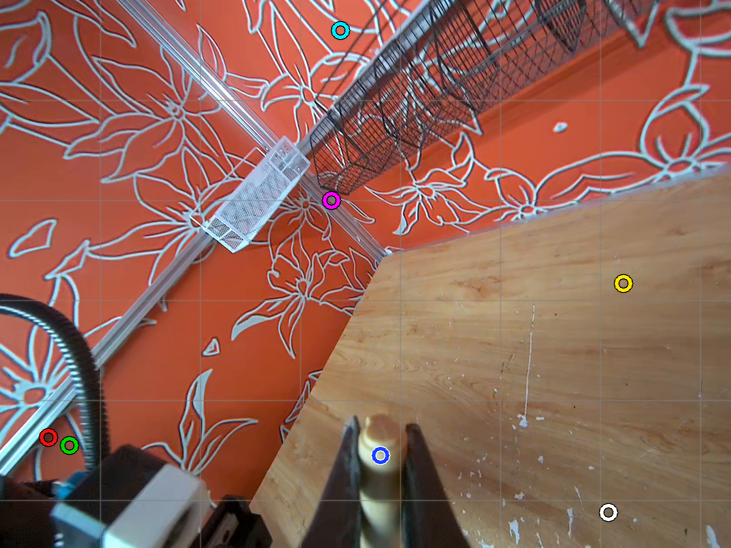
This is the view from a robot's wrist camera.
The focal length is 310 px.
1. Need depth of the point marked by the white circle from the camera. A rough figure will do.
Roughly 28 cm.
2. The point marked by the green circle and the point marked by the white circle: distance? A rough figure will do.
I'd say 84 cm.
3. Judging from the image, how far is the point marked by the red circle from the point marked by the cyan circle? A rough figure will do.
85 cm or so.
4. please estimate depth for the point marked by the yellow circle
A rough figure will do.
The camera is 39 cm from the point marked by the yellow circle.
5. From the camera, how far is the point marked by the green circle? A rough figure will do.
Approximately 61 cm.
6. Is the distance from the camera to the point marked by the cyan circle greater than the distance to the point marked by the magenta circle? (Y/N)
N
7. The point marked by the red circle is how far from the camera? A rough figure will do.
Roughly 59 cm.
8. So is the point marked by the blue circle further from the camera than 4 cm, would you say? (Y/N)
Y
